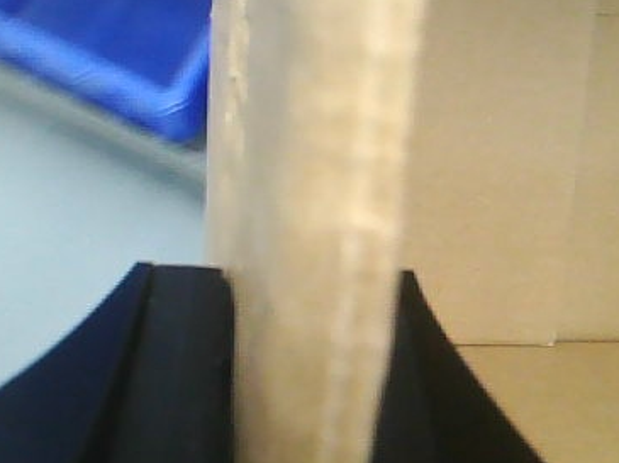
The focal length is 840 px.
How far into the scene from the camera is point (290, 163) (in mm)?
72

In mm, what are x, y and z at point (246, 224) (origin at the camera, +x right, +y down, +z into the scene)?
(-7, -1, 91)

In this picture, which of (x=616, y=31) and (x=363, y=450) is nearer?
(x=363, y=450)

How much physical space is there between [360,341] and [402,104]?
0.80 inches

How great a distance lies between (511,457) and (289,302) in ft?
0.083

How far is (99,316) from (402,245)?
0.233 m

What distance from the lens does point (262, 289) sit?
8.3 cm

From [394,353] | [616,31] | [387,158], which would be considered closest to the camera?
[387,158]

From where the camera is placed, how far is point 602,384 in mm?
344

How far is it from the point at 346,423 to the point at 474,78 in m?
0.261

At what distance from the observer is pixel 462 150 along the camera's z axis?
326 millimetres

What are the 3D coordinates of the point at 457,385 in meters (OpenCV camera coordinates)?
(0.015, 0.016, 0.090)

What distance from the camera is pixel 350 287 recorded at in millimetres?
72

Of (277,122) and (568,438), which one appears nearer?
(277,122)

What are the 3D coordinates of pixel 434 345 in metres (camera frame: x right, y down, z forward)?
(0.014, 0.012, 0.095)

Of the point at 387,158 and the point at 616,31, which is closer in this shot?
the point at 387,158

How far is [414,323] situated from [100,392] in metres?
0.037

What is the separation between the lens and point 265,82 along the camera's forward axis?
0.265ft

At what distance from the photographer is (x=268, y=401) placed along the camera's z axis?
7.8 centimetres

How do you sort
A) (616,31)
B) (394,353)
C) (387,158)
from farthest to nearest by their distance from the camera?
(616,31), (394,353), (387,158)

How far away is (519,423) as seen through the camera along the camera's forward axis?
0.331 m

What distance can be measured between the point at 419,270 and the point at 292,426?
10.94 inches

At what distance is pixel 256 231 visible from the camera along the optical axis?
0.276 ft
